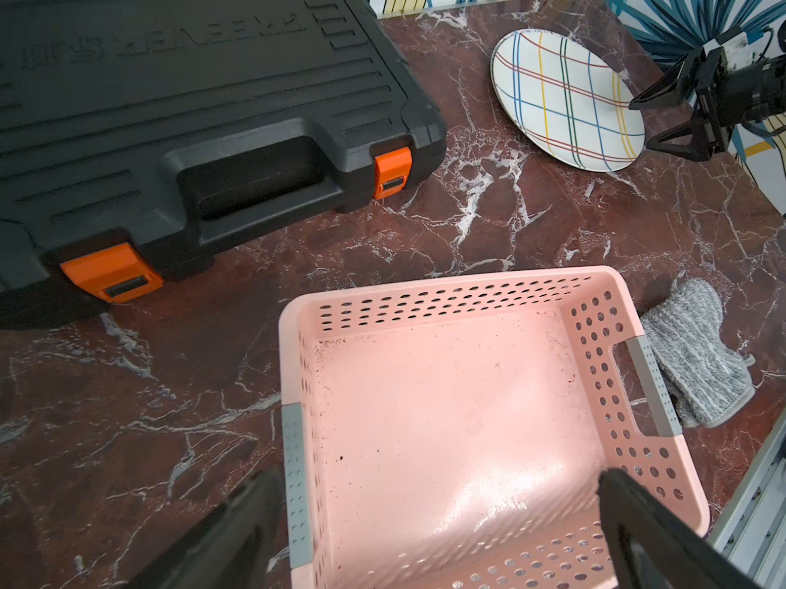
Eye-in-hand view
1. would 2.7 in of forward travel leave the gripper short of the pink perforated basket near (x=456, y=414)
yes
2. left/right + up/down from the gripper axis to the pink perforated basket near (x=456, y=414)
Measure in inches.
right by 0.7 in, down by 5.7 in
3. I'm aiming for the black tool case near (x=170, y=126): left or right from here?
left
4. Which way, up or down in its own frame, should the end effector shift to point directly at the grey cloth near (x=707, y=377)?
down
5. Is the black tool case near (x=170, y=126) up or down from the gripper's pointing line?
up
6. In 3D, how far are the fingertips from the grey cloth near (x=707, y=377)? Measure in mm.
405 mm
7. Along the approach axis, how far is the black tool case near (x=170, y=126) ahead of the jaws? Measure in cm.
20.9 cm
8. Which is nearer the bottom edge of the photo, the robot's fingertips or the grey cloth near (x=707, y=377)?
the robot's fingertips
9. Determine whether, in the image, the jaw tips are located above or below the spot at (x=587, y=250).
below
